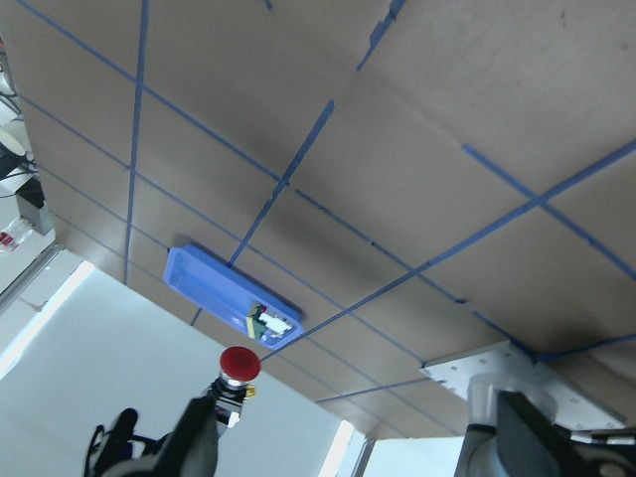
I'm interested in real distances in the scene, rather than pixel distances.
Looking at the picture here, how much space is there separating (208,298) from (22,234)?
659 millimetres

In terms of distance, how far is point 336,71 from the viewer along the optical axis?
18.93 inches

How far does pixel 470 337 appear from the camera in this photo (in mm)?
775

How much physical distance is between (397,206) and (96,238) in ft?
2.98

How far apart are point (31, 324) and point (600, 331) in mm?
2389

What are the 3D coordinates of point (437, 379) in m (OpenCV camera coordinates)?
(0.236, 0.283, 0.931)

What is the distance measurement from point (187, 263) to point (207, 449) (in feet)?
3.16

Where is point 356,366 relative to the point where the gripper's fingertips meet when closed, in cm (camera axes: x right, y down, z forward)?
(7.4, 24.6, 93.8)

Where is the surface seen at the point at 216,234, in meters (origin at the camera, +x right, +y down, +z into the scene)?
(-0.200, -0.009, 0.890)

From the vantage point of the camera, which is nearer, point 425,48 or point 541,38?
point 541,38

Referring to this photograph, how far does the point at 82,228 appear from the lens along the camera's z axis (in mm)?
1185

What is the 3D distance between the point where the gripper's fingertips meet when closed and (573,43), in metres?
0.35

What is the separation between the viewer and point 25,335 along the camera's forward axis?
2.18m

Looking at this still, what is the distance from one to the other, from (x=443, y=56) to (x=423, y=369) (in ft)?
2.19

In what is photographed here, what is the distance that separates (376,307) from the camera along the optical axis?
0.84 m

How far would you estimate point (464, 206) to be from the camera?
54.9cm

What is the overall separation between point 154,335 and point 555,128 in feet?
7.52

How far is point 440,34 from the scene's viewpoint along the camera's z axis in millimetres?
404

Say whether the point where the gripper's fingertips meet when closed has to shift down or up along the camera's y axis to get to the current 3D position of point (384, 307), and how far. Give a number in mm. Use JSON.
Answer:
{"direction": "down", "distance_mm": 65}

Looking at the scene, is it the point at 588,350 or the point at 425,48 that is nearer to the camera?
the point at 425,48

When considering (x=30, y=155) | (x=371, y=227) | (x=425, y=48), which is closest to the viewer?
(x=425, y=48)

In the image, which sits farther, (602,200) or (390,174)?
(390,174)

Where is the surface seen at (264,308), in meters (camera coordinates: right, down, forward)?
(-0.121, 0.153, 1.011)

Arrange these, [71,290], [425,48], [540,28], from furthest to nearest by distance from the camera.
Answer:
[71,290]
[425,48]
[540,28]

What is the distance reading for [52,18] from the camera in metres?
0.61

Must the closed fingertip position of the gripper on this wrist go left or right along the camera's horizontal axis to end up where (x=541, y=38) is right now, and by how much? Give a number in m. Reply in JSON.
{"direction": "right", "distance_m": 0.166}

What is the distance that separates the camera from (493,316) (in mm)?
698
